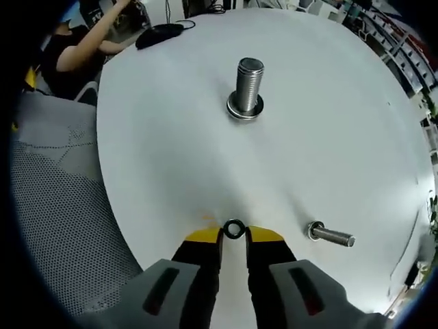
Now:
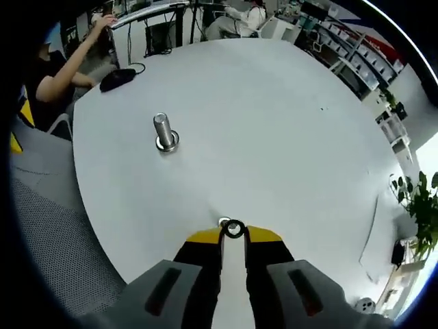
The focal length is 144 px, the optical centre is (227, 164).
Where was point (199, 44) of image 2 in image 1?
[255, 9]
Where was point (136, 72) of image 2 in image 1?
[184, 28]
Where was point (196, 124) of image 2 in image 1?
[277, 89]
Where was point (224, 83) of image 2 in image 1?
[300, 51]
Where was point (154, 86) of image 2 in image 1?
[211, 41]
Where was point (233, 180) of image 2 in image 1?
[325, 173]
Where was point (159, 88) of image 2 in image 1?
[218, 43]
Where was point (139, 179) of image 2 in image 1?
[193, 157]
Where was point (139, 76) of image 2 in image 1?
[188, 32]
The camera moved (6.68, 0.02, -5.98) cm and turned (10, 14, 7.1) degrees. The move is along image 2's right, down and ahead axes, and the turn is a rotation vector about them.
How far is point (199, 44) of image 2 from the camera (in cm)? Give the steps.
Same point in image 1: (255, 9)
Lens distortion: too large to triangulate
Depth ≈ 40.2 cm
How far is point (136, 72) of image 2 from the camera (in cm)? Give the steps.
Same point in image 1: (184, 28)
Lens distortion: too large to triangulate
Depth ≈ 28.1 cm
